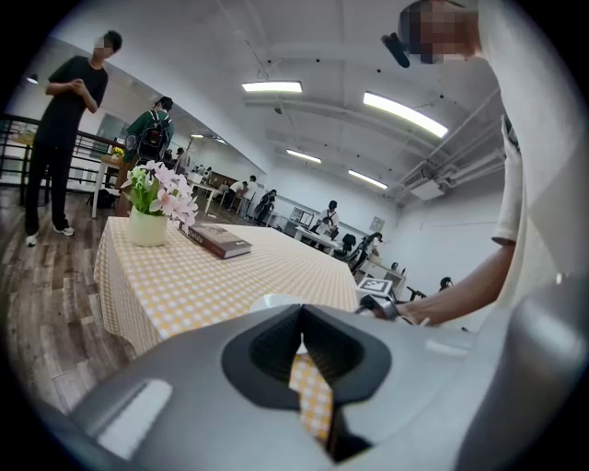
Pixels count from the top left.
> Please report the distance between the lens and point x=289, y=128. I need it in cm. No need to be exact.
369 cm
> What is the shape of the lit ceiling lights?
Long and rectangular
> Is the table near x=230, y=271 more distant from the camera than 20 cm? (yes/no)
yes
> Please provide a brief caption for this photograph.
Gripper's view of a busy indoor workspace
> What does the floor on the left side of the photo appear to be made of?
The floor appears to be made of wooden planks or a wood-look material.
